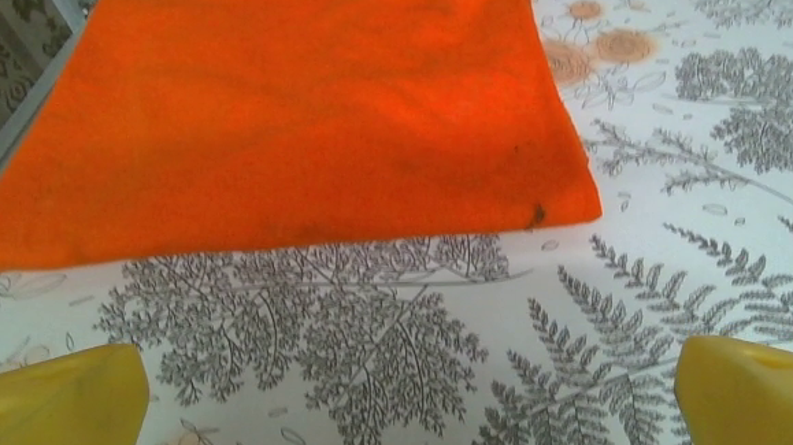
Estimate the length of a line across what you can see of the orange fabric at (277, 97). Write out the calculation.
Physical size ≈ 23.6 cm
Opposite edges: (36, 121), (549, 71)
Apparent size = √((549 − 36)² + (121 − 71)²) = 515 px
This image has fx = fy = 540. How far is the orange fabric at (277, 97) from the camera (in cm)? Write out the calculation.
Depth = focal length × physical size / apparent size = 540 × 23.6 / 515 = 24.7 cm
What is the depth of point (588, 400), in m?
0.165
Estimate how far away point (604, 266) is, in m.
0.196
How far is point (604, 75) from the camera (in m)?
0.268
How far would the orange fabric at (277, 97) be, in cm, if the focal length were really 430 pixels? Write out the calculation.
Depth = focal length × physical size / apparent size = 430 × 23.6 / 515 = 19.7 cm
